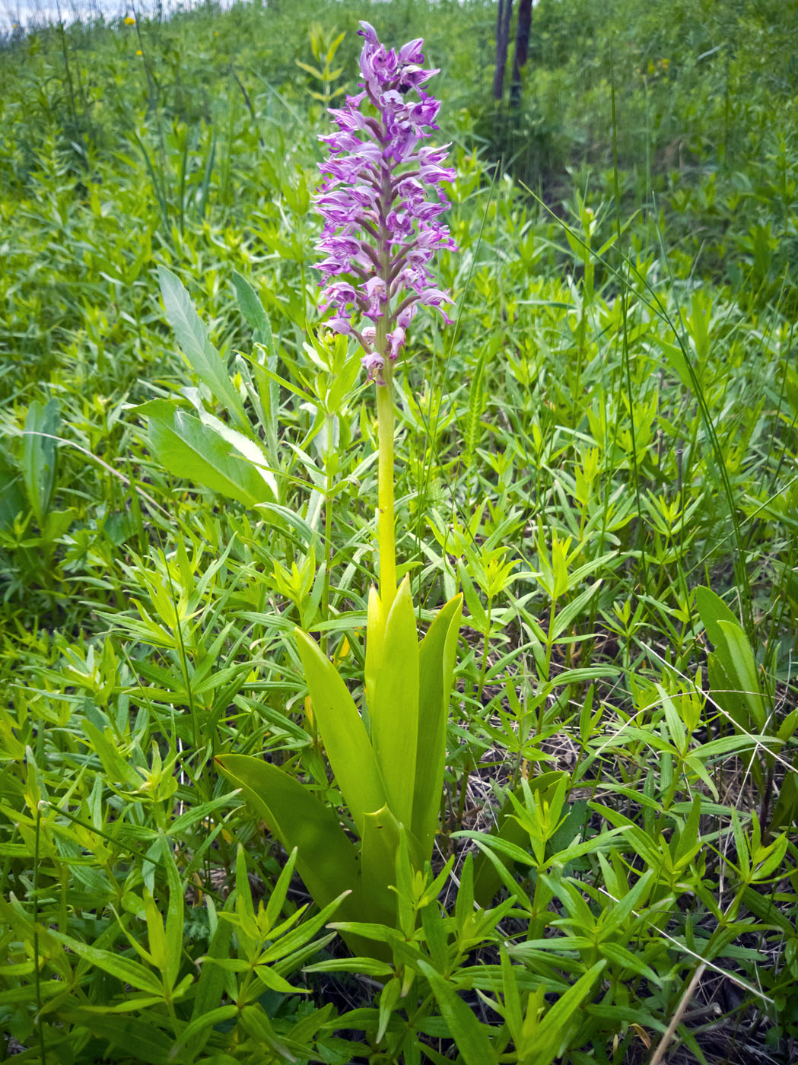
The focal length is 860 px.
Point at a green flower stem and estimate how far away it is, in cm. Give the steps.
Position in the image: (385, 479)
Edge pixels: (380, 322), (387, 611)
Size in pixels = sqrt((387 - 380)^2 + (611 - 322)^2) = 289 px
Real size: about 11.7 cm
Distance from the camera = focal length * real size / size in pixels = 860 * 11.7 / 289 = 34.8 cm
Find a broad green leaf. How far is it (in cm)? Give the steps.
Position in the image: (435, 719)
Edge pixels: (422, 853), (449, 599)
Size in pixels = sqrt((449 - 422)^2 + (853 - 599)^2) = 255 px
Real size: about 10.0 cm
Distance from the camera = focal length * real size / size in pixels = 860 * 10.0 / 255 = 33.7 cm
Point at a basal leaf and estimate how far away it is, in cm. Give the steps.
Position in the image: (399, 705)
Edge pixels: (396, 818), (405, 577)
Size in pixels = sqrt((405 - 396)^2 + (818 - 577)^2) = 241 px
Real size: about 8.8 cm
Distance from the camera = focal length * real size / size in pixels = 860 * 8.8 / 241 = 31.4 cm
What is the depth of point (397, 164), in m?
0.34
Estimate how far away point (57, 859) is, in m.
0.31
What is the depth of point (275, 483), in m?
0.47
